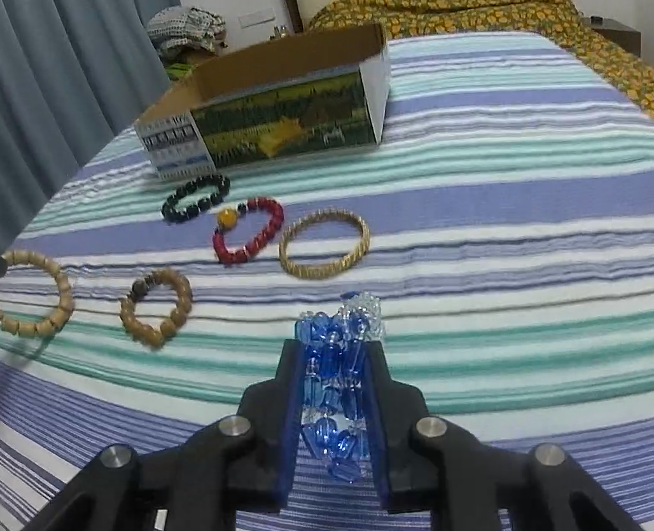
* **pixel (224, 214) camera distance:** 32.4 cm
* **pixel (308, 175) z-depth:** 36.0 cm
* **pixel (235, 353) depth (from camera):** 22.8 cm
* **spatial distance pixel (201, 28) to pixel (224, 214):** 235.4 cm
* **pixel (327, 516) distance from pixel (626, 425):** 14.3 cm
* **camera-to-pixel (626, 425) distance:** 13.0 cm
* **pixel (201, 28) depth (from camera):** 204.2 cm
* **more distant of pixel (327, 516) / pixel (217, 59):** pixel (217, 59)
